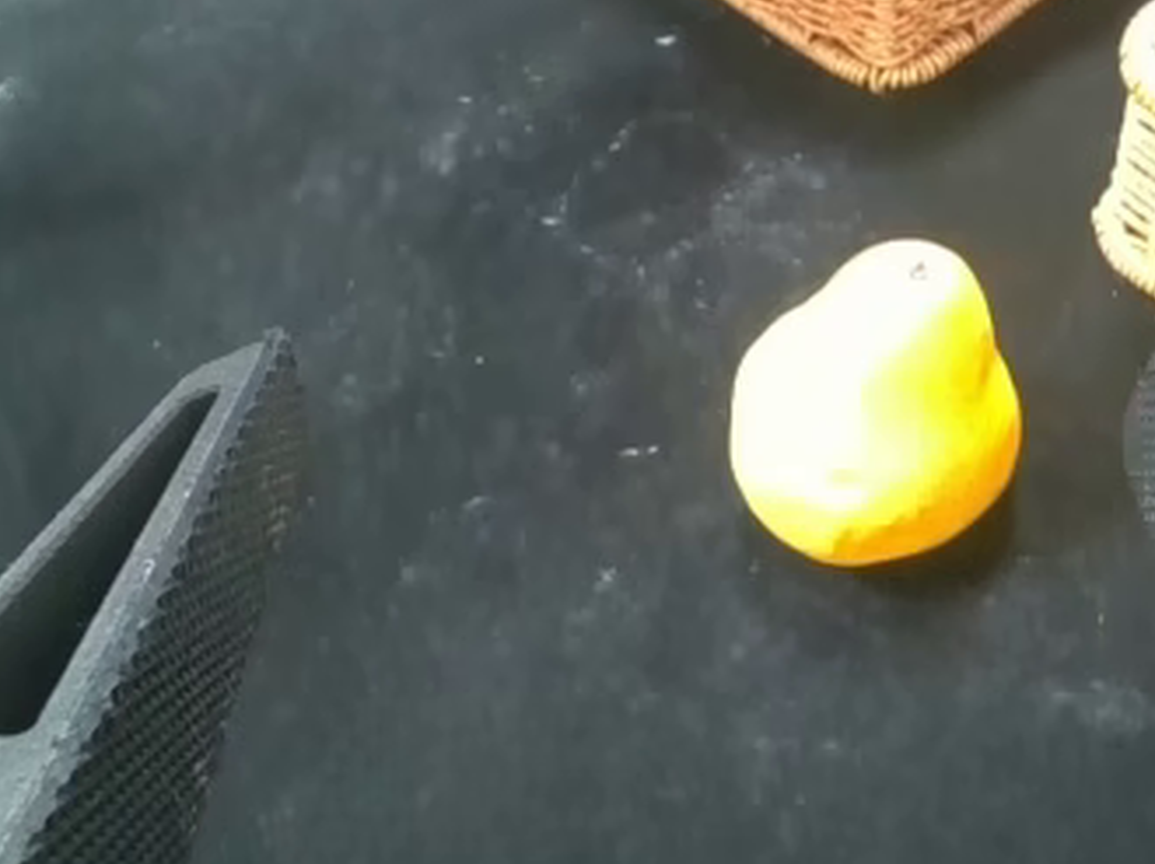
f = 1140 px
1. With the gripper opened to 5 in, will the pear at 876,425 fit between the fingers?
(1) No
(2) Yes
(2) Yes
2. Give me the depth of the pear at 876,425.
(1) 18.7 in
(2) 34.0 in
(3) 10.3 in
(3) 10.3 in
